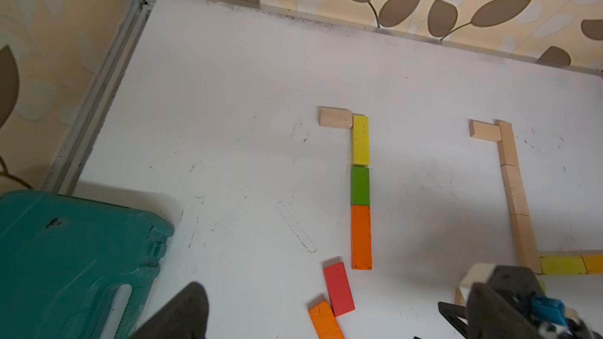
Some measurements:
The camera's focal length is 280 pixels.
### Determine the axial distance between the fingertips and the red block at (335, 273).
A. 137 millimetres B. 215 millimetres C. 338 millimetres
B

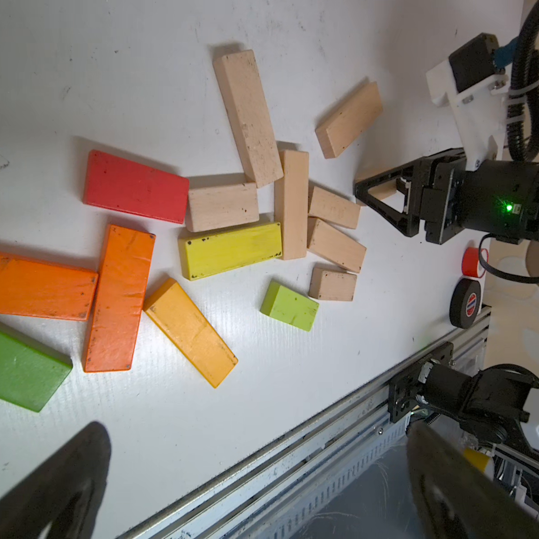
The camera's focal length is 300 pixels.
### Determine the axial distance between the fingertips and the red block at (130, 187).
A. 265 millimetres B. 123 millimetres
B

